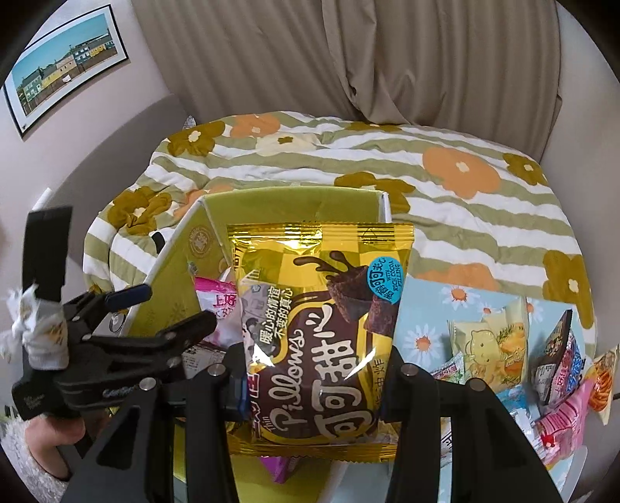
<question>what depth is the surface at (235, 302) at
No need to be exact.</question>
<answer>~11 in</answer>
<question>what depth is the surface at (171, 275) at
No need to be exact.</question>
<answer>~10 in</answer>
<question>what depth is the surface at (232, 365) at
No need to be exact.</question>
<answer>~3 in</answer>
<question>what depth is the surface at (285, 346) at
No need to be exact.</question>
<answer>~3 in</answer>
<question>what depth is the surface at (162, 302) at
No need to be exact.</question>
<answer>~10 in</answer>
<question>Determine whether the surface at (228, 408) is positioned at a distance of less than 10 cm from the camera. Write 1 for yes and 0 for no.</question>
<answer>1</answer>
